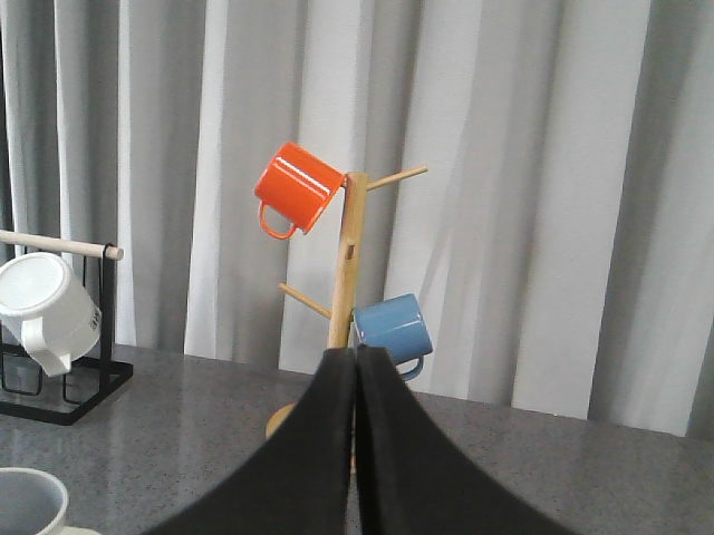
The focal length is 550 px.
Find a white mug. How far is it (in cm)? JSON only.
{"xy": [34, 496], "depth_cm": 35.0}
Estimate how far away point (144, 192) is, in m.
0.739
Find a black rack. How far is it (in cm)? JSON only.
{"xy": [97, 373], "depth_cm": 68.0}
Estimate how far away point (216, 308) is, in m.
0.749
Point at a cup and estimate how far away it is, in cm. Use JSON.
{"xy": [298, 184], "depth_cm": 52.6}
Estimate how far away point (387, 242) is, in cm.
72.6
